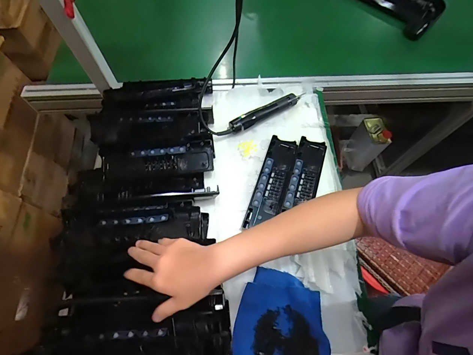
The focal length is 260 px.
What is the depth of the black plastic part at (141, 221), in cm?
47.4
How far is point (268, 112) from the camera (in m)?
0.656
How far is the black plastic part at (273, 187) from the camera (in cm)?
59.4
